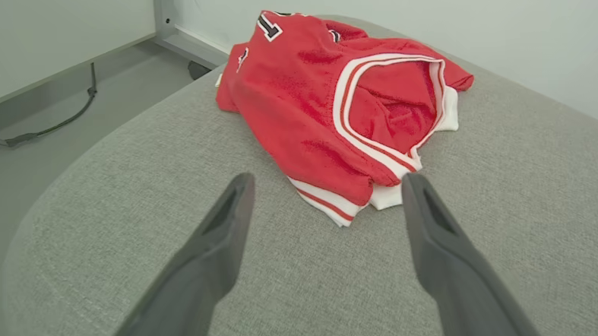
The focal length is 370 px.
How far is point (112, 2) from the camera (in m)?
0.74
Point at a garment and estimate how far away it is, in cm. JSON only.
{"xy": [333, 103], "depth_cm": 28.2}
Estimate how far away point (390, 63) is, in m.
0.34
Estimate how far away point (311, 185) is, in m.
0.25
